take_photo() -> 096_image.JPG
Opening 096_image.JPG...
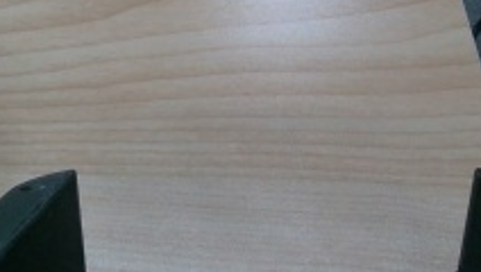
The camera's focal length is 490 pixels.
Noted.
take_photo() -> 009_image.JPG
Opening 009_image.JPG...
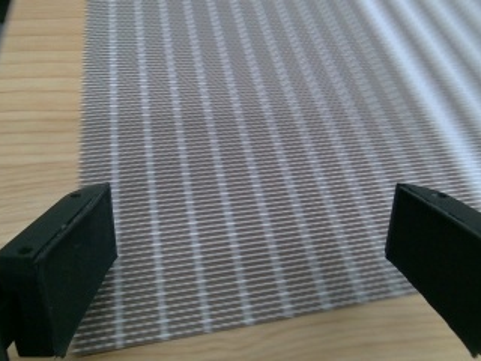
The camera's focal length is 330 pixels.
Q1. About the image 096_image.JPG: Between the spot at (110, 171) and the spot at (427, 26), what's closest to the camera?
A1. The spot at (110, 171).

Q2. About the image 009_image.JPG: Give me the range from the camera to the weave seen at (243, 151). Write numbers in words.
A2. Thirteen centimetres.

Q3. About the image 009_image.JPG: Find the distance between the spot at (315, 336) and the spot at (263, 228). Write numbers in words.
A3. Four centimetres.

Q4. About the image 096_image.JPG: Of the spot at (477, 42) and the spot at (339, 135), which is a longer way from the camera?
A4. The spot at (477, 42).

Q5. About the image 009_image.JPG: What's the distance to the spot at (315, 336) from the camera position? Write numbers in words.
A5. Ten centimetres.

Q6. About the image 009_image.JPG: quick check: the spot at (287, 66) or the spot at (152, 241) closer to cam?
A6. The spot at (152, 241).

